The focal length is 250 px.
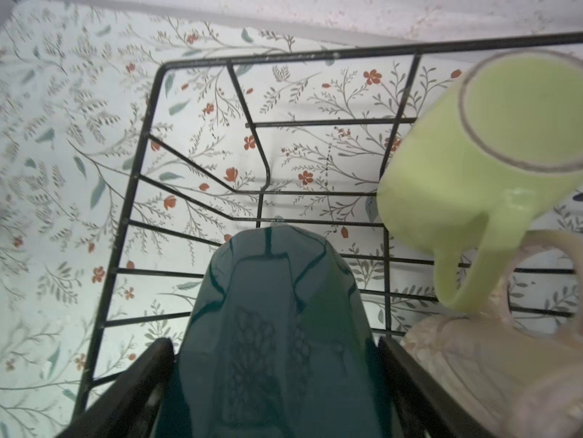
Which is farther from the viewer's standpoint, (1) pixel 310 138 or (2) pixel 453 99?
(1) pixel 310 138

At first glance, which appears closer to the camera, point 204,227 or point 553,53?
point 553,53

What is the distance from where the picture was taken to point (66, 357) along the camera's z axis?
9.33 inches

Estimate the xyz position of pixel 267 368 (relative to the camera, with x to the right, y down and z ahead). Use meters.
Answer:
(-0.007, 0.039, 0.068)

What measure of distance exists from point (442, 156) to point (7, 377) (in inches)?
16.86

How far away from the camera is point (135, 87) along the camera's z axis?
30.7cm

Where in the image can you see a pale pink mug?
(477,360)

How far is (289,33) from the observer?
29.8 centimetres

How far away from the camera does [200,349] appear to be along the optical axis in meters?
0.074

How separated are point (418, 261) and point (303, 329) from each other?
0.174 m

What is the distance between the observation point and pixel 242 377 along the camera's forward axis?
0.067 meters

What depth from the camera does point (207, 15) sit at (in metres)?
0.329

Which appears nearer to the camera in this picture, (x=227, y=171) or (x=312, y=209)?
(x=312, y=209)

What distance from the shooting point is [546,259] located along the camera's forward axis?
209 millimetres

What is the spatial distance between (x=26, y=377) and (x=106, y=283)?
0.795 ft

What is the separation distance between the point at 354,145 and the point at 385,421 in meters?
0.219

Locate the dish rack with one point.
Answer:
(269,57)

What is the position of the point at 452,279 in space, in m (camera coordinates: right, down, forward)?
(0.106, 0.037, 0.171)

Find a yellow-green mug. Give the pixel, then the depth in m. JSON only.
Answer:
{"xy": [496, 152], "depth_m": 0.103}

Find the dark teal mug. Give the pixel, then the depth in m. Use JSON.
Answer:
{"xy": [269, 303], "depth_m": 0.081}

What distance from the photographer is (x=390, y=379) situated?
0.087m
